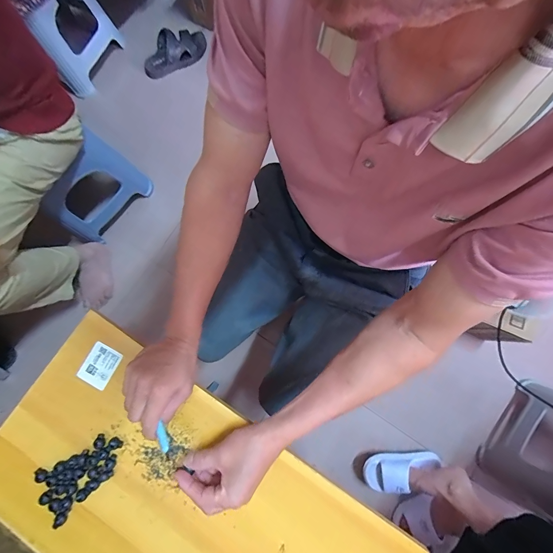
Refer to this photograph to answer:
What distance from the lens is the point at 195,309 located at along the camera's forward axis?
0.414 meters

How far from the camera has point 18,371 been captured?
93.4 cm

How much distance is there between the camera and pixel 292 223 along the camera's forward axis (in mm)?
505

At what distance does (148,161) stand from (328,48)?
135.6cm

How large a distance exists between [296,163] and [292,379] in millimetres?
421

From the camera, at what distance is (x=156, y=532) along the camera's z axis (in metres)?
0.398

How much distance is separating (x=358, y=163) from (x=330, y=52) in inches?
3.97

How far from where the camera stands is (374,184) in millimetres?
305

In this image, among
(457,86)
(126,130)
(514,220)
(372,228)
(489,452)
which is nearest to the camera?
(457,86)

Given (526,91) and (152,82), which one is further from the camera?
(152,82)

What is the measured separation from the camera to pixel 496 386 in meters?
0.920

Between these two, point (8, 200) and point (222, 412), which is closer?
point (222, 412)

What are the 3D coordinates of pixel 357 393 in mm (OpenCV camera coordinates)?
(100, 146, 358)

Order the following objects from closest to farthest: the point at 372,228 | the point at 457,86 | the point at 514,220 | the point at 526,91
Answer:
the point at 526,91 → the point at 457,86 → the point at 514,220 → the point at 372,228

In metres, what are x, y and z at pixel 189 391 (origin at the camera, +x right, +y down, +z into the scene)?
(-0.124, 0.165, 0.411)

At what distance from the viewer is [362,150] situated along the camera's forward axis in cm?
27.4

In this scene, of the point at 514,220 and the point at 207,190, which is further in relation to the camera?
the point at 207,190

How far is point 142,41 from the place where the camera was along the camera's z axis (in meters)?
1.190

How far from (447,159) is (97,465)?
0.563 meters

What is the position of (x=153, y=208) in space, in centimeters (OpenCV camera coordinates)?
(-57.9, -31.9, 135.1)

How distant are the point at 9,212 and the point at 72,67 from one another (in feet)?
2.488

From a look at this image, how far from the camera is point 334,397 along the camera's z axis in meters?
0.360

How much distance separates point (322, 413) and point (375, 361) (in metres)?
0.092
